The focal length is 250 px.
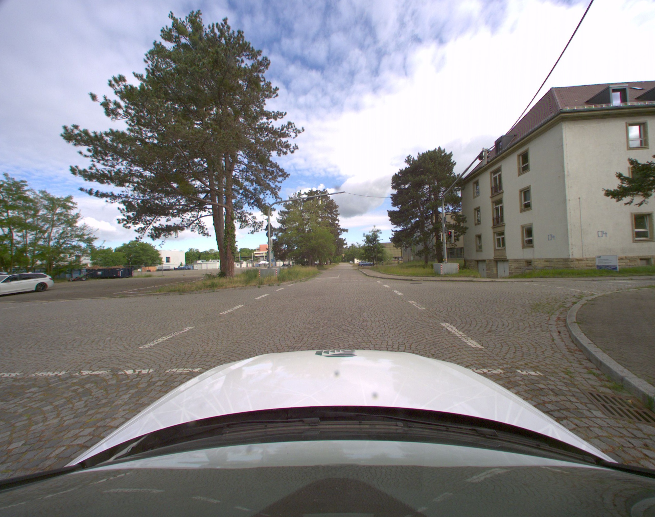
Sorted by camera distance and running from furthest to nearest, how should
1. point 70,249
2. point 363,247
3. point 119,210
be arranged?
1. point 363,247
2. point 70,249
3. point 119,210

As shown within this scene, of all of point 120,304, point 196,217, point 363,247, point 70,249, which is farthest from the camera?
point 363,247

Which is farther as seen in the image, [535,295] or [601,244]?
[601,244]

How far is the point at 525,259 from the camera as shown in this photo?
922 inches

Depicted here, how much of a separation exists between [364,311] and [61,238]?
124ft

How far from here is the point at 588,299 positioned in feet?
24.7

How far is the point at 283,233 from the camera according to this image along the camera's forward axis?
4954cm

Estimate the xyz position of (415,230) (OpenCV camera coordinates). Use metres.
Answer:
(11.72, -3.68, 34.39)

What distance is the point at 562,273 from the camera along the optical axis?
16.1 metres

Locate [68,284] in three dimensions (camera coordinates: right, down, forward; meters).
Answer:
(-25.85, 2.66, 24.07)

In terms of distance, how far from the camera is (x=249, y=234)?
2683cm

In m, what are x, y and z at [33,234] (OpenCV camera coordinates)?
(-32.90, -2.43, 27.05)

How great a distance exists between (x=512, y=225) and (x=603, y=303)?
21.5 m

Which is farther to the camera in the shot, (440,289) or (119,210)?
(119,210)

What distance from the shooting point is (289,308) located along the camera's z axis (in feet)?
26.1

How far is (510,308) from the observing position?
7059 mm

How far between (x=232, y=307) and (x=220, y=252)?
13091 millimetres

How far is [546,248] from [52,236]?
50782mm

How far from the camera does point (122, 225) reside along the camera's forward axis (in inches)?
730

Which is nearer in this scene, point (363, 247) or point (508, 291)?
point (508, 291)

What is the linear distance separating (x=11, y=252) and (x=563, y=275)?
45.1m

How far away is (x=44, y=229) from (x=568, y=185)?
50230 mm

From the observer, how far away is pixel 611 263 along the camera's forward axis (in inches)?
624
